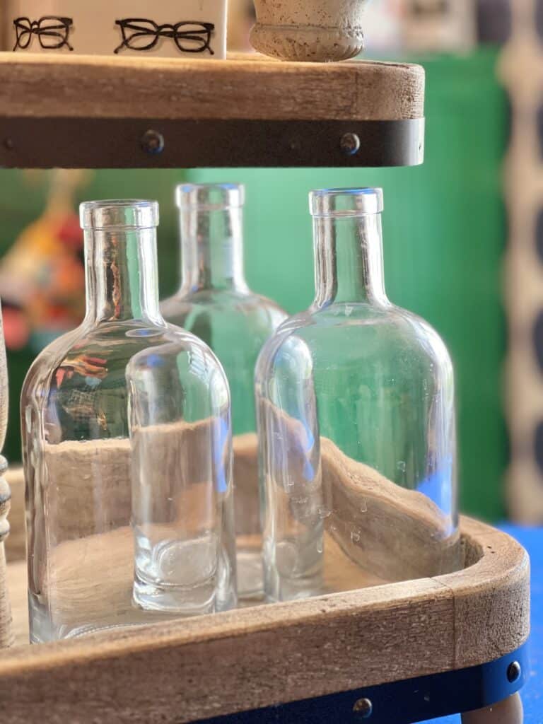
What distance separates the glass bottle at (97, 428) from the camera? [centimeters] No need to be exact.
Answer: 82
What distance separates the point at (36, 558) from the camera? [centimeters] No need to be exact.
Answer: 83
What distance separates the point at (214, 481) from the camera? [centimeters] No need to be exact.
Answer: 84
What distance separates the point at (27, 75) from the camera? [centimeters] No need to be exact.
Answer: 73
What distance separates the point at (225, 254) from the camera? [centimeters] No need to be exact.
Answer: 97
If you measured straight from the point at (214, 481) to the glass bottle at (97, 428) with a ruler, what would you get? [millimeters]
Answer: 67
